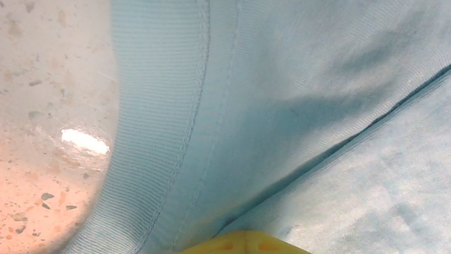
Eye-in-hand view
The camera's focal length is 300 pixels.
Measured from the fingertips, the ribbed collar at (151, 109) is 5 cm away.
